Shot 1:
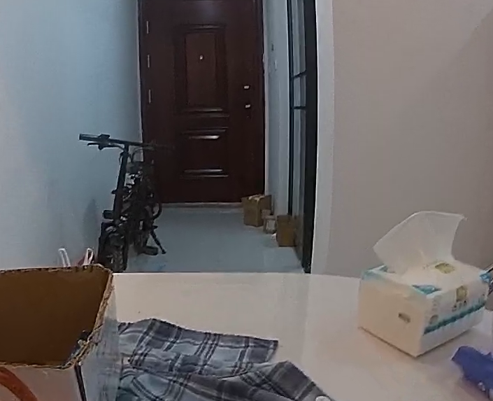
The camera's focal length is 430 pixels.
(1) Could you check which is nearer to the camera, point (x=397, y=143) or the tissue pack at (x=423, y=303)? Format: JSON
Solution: {"estimate": "tissue pack at (x=423, y=303)"}
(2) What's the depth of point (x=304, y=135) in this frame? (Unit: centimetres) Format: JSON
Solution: {"estimate_cm": 273}
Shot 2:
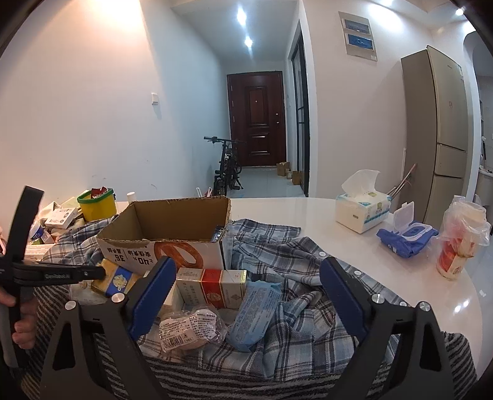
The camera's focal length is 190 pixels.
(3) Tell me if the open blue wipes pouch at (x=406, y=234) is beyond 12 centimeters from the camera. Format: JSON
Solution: {"estimate": true}
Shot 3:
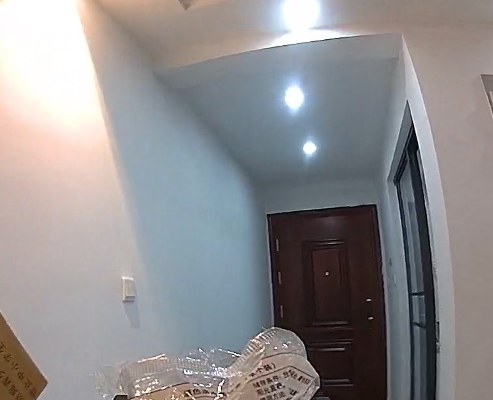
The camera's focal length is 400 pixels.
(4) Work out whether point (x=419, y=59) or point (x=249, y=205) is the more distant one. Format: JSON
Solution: {"estimate": "point (x=249, y=205)"}
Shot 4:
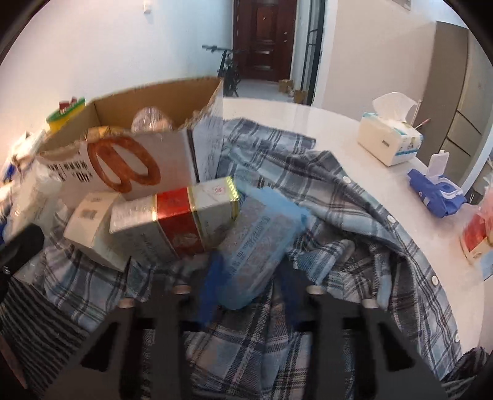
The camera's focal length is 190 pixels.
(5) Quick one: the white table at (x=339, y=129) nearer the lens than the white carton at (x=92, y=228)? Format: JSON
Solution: {"estimate": false}
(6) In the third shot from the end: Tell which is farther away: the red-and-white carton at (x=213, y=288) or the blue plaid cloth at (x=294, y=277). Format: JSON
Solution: {"estimate": "blue plaid cloth"}
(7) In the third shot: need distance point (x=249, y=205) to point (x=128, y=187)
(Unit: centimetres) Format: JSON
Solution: {"estimate_cm": 222}
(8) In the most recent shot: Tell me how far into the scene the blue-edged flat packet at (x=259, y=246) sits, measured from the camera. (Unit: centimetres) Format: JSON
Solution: {"estimate_cm": 10}
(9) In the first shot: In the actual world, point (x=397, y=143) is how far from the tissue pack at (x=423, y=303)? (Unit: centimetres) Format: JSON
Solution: {"estimate_cm": 133}
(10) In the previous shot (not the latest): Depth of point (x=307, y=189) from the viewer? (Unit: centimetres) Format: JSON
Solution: {"estimate_cm": 440}
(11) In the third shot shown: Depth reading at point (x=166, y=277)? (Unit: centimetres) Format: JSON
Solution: {"estimate_cm": 182}
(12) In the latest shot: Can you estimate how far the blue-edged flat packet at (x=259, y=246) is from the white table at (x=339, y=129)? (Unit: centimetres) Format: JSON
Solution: {"estimate_cm": 34}
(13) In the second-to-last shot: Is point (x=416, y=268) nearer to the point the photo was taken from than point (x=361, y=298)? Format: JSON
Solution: {"estimate": true}
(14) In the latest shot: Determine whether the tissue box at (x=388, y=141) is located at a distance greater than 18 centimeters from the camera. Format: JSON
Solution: {"estimate": true}
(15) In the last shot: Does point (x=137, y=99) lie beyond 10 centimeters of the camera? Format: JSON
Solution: {"estimate": true}
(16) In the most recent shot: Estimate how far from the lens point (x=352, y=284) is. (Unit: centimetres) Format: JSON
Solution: {"estimate_cm": 12}
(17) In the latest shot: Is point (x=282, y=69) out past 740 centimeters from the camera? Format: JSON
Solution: {"estimate": false}
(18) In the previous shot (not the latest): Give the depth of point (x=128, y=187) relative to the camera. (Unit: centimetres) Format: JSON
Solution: {"estimate_cm": 161}
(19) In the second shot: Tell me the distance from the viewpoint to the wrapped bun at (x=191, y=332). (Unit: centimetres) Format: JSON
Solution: {"estimate_cm": 15}
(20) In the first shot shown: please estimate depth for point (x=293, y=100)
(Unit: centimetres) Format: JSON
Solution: {"estimate_cm": 310}
